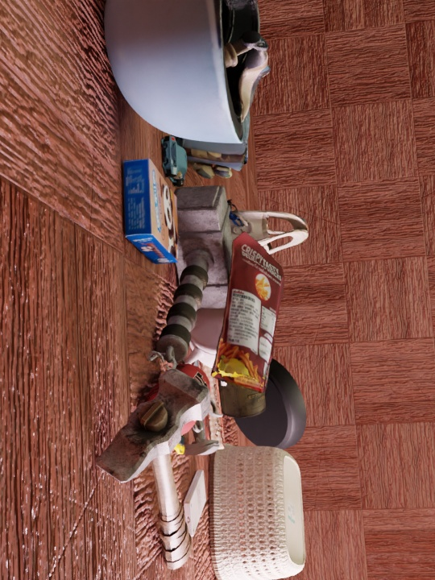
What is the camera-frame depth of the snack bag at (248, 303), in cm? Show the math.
Edge pixels: (257, 241), (234, 384)
Real size parallel to the image plane ≈ 20.7 cm
Apparent size = √((257 − 234)² + (384 − 241)²) = 145 px
Focal length ≈ 740 px
Distance from the camera = focal length × real size ÷ apparent size = 740 × 20.7 ÷ 145 = 105.6 cm
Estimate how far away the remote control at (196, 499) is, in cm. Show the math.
Edge pixels: (204, 472), (187, 529)
Real size parallel to the image plane ≈ 8.6 cm
Apparent size = √((204 − 187)² + (529 − 472)²) = 59 px
Distance from the camera = focal length × real size ÷ apparent size = 740 × 8.6 ÷ 59 = 107.9 cm
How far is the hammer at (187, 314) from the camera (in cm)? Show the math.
Edge pixels: (209, 186), (185, 362)
Real size parallel to the image plane ≈ 24.1 cm
Apparent size = √((209 − 185)² + (362 − 186)²) = 178 px
Distance from the camera = focal length × real size ÷ apparent size = 740 × 24.1 ÷ 178 = 100.2 cm
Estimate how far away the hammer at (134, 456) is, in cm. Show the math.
Edge pixels: (197, 377), (168, 566)
Real size parallel to the image plane ≈ 19.8 cm
Apparent size = √((197 − 168)² + (566 − 377)²) = 191 px
Distance from the camera = focal length × real size ÷ apparent size = 740 × 19.8 ÷ 191 = 76.7 cm
